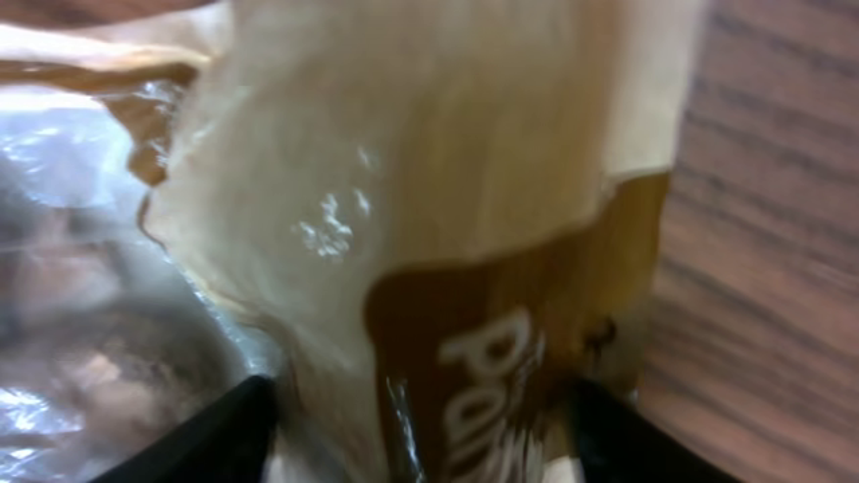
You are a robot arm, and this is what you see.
<question>Move the jaws to point at the packet seen at (410, 180): how far each way? No need to be exact. Say it as you would aloud.</question>
<answer>left: zero centimetres, up: five centimetres</answer>
